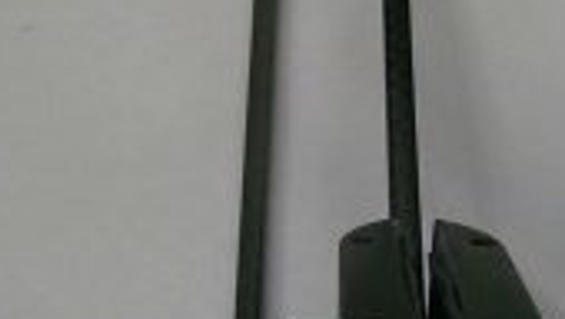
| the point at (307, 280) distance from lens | 144 millimeters |
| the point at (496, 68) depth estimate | 166 millimeters |
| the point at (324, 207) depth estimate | 153 millimeters |
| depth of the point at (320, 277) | 143 millimeters |
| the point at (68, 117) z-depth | 177 millimeters |
